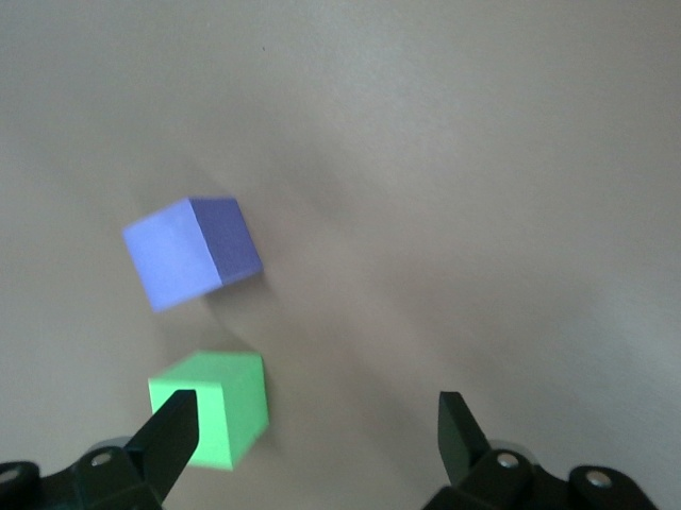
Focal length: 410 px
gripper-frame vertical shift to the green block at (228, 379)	Down: 0.033 meters.
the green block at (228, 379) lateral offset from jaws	Left: 0.071 meters.
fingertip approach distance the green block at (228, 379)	0.122 meters.
